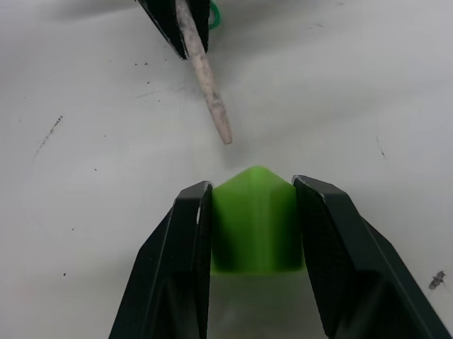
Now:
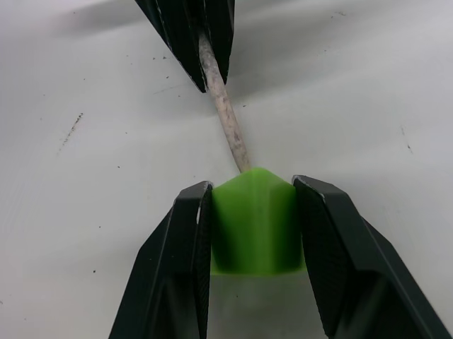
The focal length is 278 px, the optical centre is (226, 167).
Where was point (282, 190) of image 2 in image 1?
on the gripper
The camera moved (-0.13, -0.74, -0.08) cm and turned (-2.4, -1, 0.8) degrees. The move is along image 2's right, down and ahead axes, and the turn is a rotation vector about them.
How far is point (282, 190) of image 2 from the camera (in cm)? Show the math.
In image 1: it moves with the camera, so can't triangulate
Estimated depth ~ 8.6 cm
